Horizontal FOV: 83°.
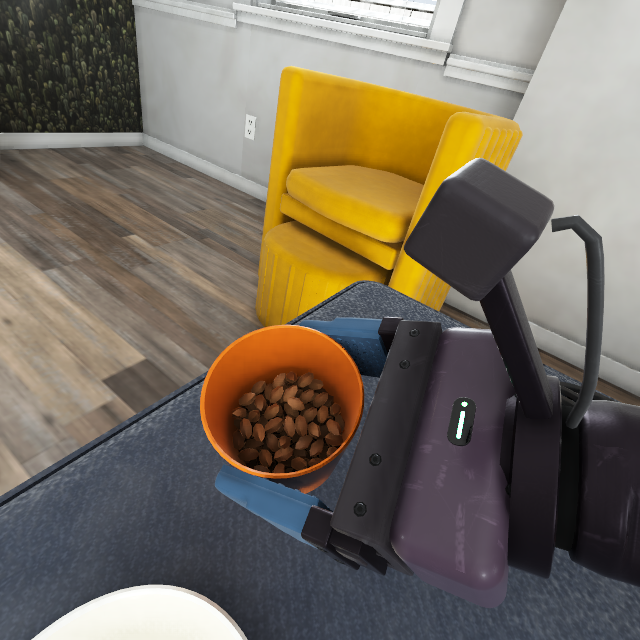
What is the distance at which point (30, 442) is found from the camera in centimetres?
72.6

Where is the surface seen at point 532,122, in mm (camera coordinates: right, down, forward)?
(685, -637, 1166)

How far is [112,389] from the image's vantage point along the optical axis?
34.11 inches

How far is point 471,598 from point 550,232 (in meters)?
1.410

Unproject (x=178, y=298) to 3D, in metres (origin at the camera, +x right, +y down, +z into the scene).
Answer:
(-0.473, -0.072, 1.209)

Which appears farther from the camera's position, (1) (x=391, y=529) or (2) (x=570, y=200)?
(2) (x=570, y=200)

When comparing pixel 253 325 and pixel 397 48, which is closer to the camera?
pixel 253 325

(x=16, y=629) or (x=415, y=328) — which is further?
(x=16, y=629)

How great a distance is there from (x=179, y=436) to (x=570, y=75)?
4.658 feet

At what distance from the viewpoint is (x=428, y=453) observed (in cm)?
12.8

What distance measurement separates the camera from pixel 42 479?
0.262 m

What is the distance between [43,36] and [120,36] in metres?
0.428

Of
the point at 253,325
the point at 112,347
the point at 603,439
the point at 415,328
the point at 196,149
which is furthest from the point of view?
the point at 196,149

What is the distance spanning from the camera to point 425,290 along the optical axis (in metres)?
1.030

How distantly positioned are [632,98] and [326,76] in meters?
0.867

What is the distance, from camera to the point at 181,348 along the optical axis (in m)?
1.023

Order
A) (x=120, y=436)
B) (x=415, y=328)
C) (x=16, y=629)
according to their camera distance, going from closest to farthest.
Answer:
(x=415, y=328), (x=16, y=629), (x=120, y=436)

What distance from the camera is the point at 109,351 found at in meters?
0.961

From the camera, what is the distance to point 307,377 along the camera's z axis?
0.745ft

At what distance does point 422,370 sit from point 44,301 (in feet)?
4.118

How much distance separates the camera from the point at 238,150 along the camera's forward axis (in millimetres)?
2112

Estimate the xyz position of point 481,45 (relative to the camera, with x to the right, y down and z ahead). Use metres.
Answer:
(0.577, -0.980, 1.292)

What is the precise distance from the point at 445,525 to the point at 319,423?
12.5 centimetres
